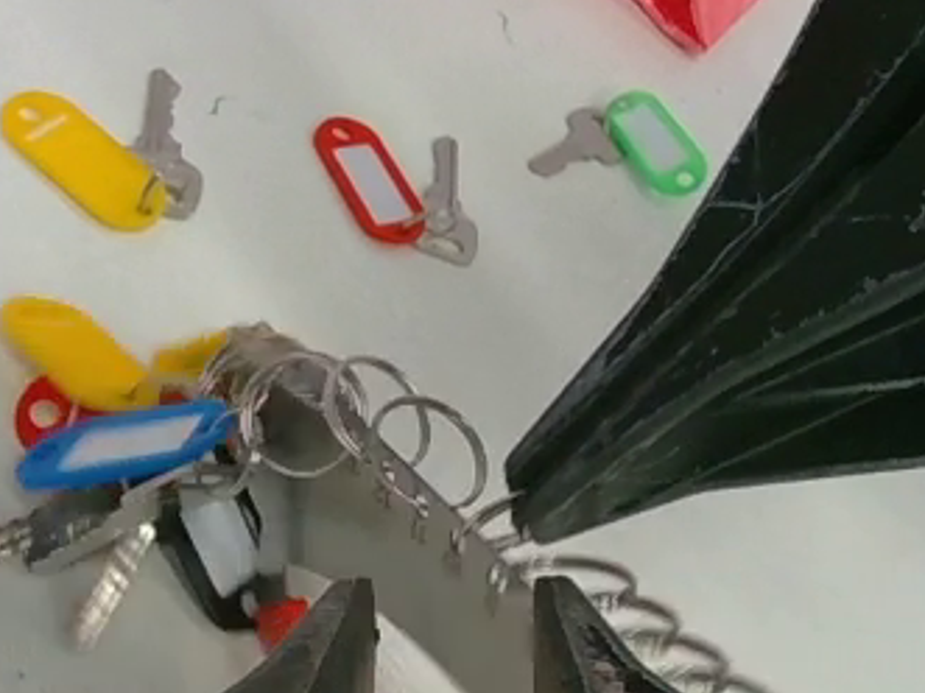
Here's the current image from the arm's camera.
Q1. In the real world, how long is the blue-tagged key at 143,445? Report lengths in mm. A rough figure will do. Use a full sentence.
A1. The longest visible dimension of the blue-tagged key at 143,445 is 43 mm.

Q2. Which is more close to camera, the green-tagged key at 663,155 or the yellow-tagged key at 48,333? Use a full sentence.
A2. Out of the green-tagged key at 663,155 and the yellow-tagged key at 48,333, closest to the camera is the yellow-tagged key.

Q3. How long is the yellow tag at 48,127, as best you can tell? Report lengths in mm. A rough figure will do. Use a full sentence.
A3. Tip to tip, the yellow tag at 48,127 measures about 49 mm.

